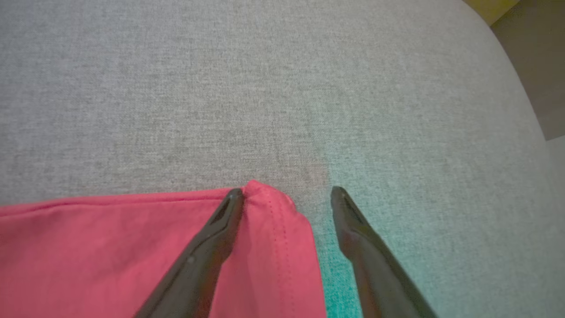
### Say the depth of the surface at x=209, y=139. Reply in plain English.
From where the picture was taken, the surface at x=209, y=139 is about 4.3 inches away.

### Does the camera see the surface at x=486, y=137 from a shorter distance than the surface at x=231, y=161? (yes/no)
No.

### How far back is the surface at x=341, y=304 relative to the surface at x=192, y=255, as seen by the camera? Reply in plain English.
The depth of the surface at x=341, y=304 minus the depth of the surface at x=192, y=255 comes out to 1.2 inches.

